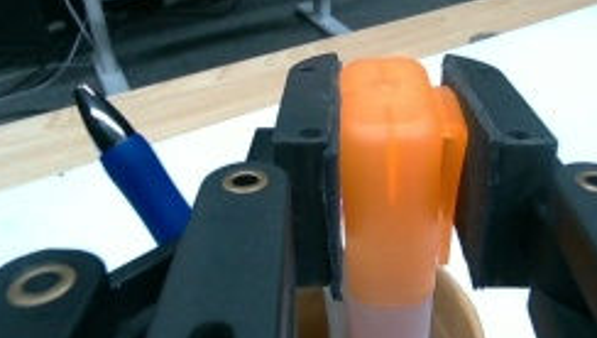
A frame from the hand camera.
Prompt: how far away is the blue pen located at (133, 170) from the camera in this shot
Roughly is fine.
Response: around 0.12 m

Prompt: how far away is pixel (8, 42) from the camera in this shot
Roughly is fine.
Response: around 1.65 m

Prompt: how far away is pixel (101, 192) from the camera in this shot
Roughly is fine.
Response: around 0.29 m

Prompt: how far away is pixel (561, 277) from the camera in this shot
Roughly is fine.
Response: around 0.08 m

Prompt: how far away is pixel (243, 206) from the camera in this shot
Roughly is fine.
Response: around 0.07 m

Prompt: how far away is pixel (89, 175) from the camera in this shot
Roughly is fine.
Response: around 0.31 m

